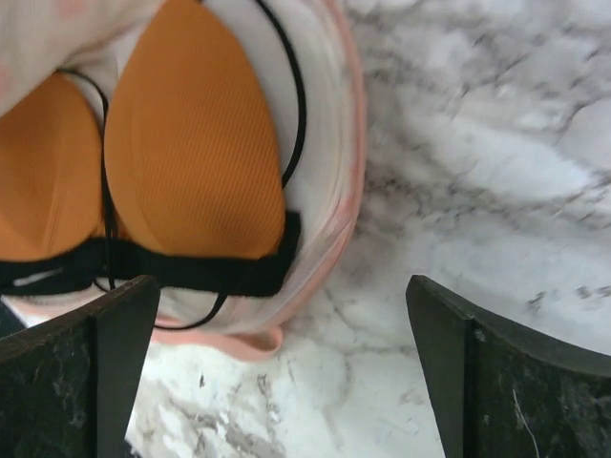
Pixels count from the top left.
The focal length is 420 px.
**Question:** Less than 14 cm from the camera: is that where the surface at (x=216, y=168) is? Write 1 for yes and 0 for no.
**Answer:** 0

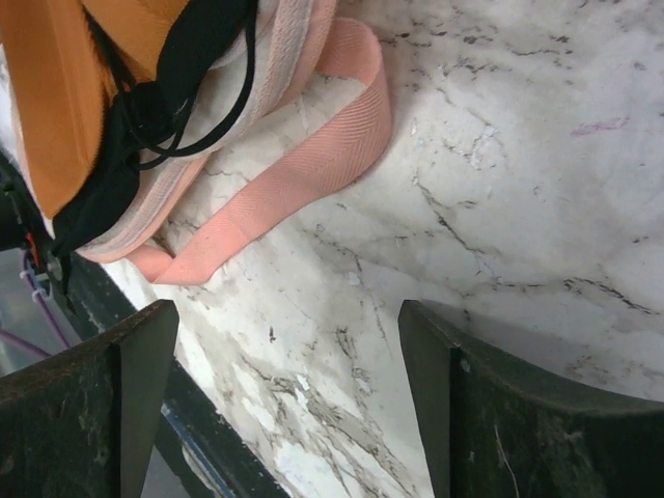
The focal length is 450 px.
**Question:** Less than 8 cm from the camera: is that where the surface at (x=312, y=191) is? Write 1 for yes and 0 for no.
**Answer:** 0

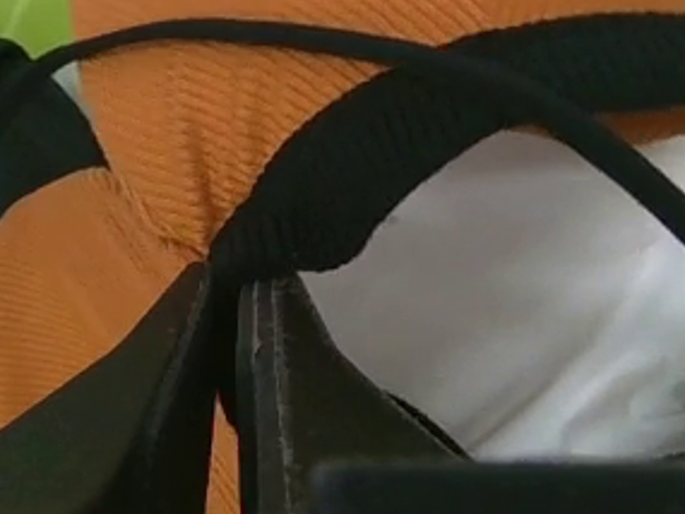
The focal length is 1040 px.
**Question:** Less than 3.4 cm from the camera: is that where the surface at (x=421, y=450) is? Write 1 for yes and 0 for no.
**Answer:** 0

